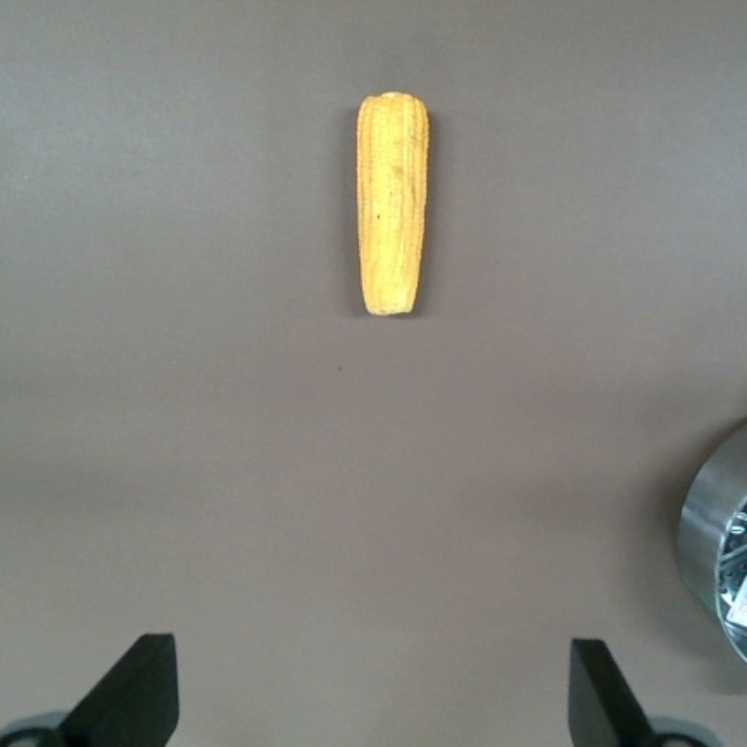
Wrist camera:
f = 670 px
how long is the corn located at (394, 128) actually, not in the image
I need it in centimetres. Roughly is fine.
15 cm
